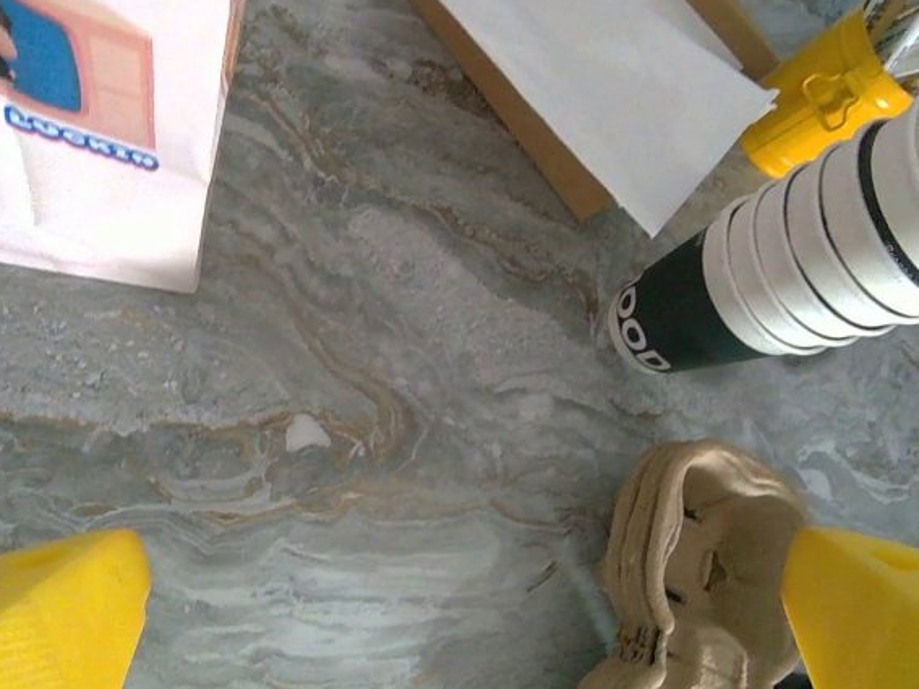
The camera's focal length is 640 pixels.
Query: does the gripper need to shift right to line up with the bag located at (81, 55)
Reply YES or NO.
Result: NO
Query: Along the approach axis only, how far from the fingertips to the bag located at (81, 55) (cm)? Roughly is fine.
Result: Around 10 centimeters
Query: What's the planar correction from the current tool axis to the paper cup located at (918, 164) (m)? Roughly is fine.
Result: 0.17 meters right, then 0.03 meters up
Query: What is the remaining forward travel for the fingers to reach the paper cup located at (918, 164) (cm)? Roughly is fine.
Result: Around 17 centimeters
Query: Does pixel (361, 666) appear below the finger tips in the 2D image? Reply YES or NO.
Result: YES
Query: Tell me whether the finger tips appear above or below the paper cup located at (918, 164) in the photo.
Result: Below
